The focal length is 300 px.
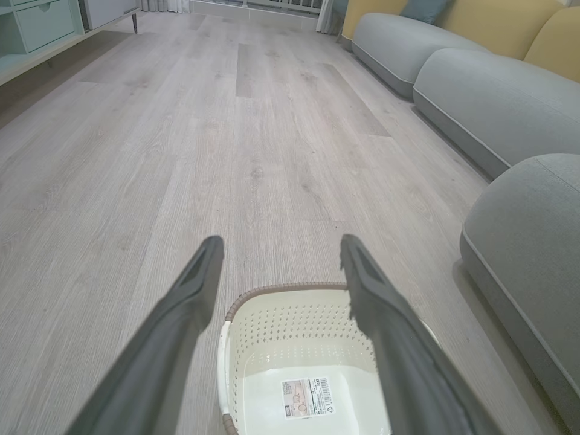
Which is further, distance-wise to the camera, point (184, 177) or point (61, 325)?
point (184, 177)

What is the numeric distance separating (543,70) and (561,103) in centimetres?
49.0

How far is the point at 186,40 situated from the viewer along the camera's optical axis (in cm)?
231.9

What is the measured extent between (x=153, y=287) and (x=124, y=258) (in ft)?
0.374

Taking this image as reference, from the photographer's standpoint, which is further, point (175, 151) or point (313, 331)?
point (175, 151)

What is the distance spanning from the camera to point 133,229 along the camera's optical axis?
741 mm

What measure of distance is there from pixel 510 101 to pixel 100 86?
1818 mm

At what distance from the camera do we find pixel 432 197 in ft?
3.466

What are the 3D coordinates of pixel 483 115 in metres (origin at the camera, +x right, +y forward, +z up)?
(0.813, 1.203, 0.432)

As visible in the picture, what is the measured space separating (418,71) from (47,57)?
188.5cm

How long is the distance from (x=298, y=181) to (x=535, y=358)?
2.457 feet

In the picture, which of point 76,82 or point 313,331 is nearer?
point 313,331

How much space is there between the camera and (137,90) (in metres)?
1.418

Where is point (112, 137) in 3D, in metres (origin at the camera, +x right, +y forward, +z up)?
(-0.655, 1.057, 0.295)

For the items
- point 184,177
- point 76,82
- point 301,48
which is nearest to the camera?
point 184,177

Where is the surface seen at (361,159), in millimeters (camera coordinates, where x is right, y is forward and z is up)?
(290, 1198, 238)

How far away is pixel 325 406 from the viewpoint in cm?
49.3

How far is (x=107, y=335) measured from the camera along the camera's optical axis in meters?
0.542

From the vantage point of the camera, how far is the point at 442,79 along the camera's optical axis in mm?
1479

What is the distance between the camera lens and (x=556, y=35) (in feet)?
4.872

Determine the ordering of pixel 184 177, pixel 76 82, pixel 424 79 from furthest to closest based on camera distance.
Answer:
pixel 424 79 → pixel 76 82 → pixel 184 177

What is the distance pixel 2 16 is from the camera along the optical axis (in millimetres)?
935

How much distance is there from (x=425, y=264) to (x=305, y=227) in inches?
13.34
